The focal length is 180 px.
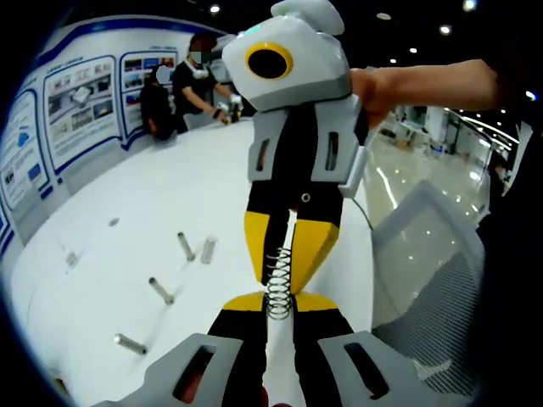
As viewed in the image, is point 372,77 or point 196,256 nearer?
point 372,77

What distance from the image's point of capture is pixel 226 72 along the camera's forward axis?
201.0 cm

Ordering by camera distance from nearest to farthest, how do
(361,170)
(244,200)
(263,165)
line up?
(361,170) → (263,165) → (244,200)

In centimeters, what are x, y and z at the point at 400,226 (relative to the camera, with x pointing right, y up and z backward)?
(24.1, -3.6, -28.1)

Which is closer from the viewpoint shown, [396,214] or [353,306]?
[353,306]

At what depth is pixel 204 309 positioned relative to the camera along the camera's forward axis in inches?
8.15

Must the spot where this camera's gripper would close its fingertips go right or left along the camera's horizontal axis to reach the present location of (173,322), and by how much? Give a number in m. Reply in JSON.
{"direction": "left", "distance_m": 0.143}

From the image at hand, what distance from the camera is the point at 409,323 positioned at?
16.5cm

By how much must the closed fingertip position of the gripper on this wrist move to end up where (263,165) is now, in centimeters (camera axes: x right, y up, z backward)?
(-1.1, 8.7, -0.5)

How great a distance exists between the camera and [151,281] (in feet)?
0.572

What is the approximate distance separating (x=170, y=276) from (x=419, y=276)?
40.3 centimetres

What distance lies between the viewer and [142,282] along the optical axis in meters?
0.224

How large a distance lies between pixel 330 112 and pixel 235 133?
103.2 cm

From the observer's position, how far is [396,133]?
13.941 ft

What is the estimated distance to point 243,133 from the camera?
1005 mm

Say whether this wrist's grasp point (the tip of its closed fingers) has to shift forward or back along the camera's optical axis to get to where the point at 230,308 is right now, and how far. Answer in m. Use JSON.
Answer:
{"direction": "back", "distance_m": 0.037}

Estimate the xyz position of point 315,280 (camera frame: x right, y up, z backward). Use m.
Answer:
(0.062, -0.111, -0.255)

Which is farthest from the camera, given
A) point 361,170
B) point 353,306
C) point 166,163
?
point 166,163

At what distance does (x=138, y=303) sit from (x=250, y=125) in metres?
1.328

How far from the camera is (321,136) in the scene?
0.333ft

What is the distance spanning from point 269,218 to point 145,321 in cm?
25.1

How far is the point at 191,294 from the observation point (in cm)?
22.4

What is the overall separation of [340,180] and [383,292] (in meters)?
0.263

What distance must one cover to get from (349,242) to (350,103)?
27.6 centimetres

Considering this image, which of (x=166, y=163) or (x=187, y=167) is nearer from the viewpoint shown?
(x=187, y=167)

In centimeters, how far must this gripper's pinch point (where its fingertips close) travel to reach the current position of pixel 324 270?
17.7

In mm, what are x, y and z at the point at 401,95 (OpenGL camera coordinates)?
(117, 104, -110)
